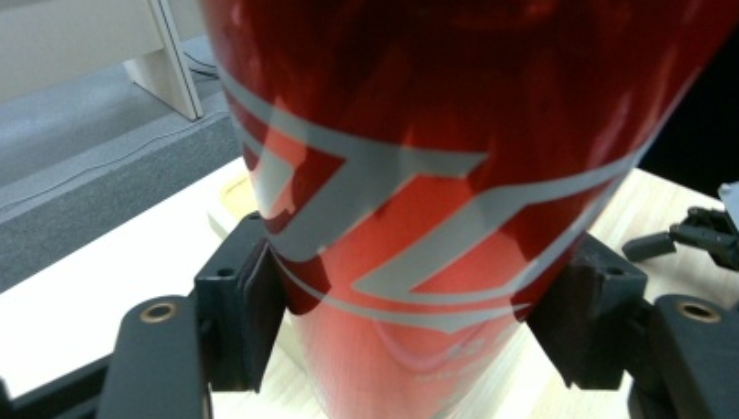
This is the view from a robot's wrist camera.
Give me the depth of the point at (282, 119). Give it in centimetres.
4.5

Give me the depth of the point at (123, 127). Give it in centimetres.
164.4

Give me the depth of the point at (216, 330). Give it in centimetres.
7.2

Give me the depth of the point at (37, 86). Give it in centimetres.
124.1

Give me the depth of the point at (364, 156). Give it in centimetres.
4.5

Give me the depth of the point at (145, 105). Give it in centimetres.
176.6

